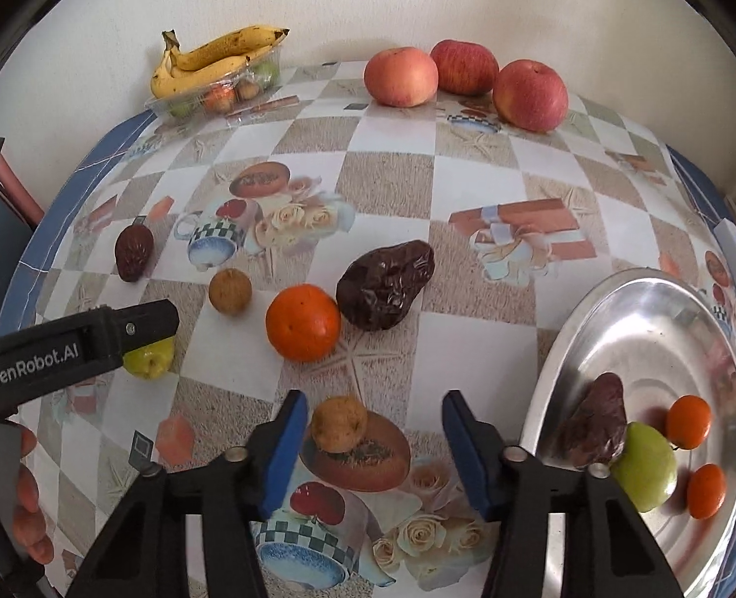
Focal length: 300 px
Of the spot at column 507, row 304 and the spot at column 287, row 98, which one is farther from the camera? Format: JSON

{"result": "spot at column 287, row 98"}

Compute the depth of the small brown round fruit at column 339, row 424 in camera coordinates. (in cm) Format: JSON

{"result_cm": 11.7}

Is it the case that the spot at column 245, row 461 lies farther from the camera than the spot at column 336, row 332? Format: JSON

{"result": false}

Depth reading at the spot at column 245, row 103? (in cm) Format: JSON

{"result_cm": 30.3}

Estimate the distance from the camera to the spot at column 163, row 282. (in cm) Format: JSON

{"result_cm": 18.5}

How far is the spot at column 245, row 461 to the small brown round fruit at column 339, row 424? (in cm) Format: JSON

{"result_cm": 5.3}

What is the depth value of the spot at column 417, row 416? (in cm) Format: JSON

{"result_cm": 13.4}

